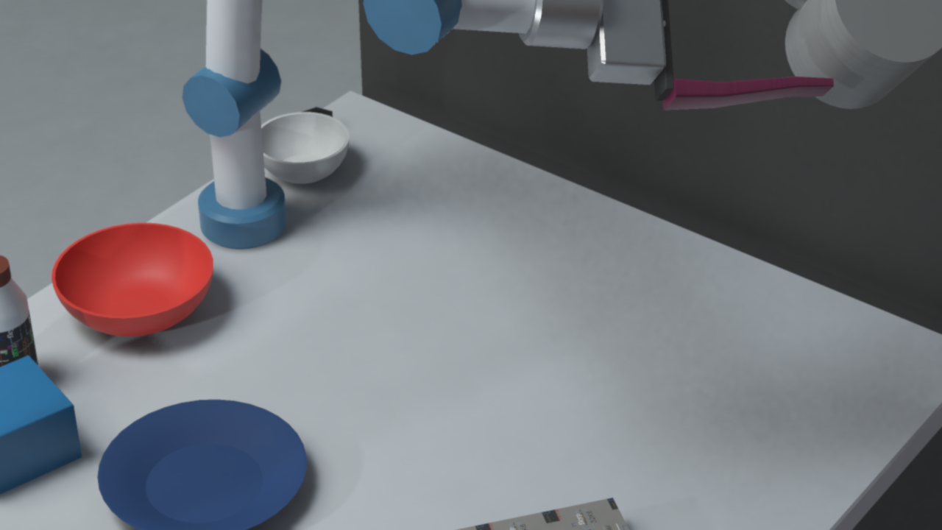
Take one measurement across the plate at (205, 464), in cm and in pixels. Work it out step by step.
Actual span ≈ 16.0 cm
Opposite edges: (99, 464), (306, 464)
Span in pixels = 306 - 99 = 207 px
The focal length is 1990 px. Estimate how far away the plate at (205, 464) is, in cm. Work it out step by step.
Depth = focal length × actual span / span in pixels = 1990 × 16.0 / 207 = 153.8 cm
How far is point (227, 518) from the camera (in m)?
1.512
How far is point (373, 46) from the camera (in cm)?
201.6
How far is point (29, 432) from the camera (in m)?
1.528
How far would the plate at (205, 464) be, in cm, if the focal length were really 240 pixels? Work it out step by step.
Depth = focal length × actual span / span in pixels = 240 × 16.0 / 207 = 18.6 cm
